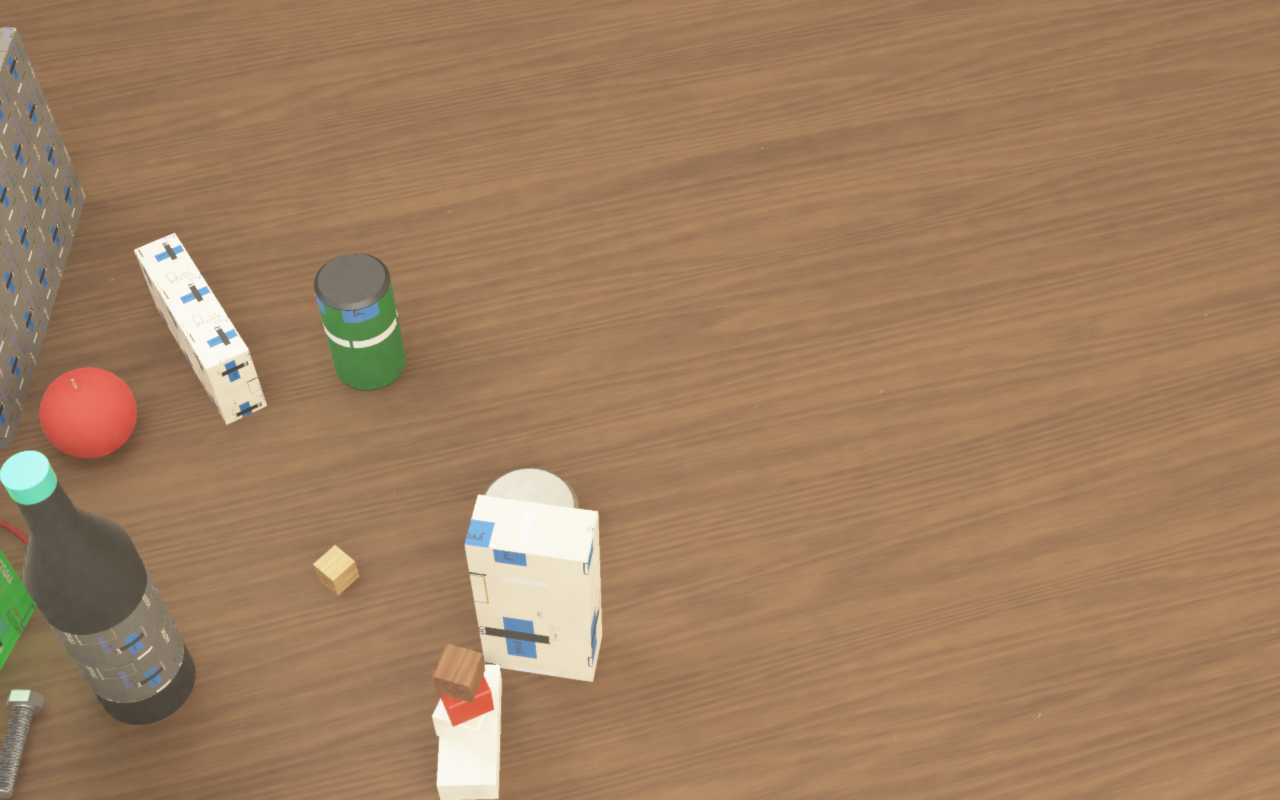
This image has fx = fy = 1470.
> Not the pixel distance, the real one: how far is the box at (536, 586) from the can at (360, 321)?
0.33 m
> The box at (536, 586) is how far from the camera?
1.07 m
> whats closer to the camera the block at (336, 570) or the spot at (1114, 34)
the block at (336, 570)
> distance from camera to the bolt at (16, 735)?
1.13 m
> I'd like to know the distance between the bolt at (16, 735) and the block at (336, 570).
0.27 m
